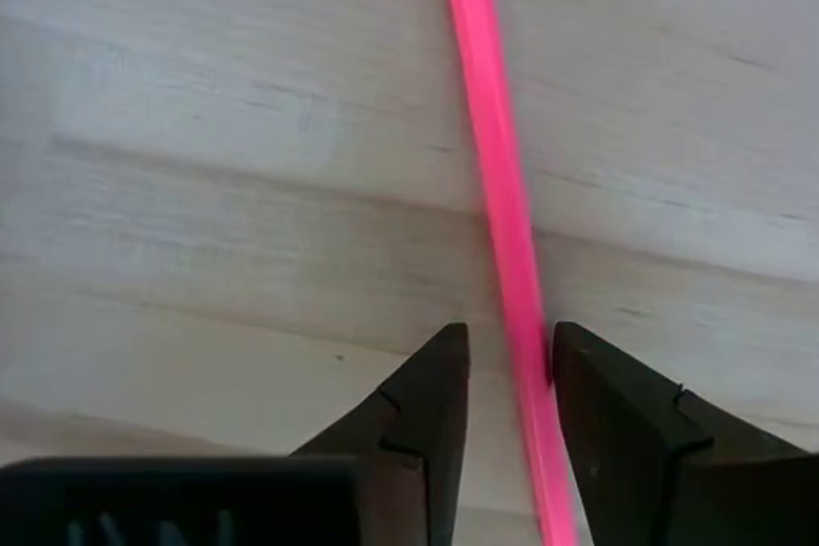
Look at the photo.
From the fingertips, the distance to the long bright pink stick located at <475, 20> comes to 64 millimeters.
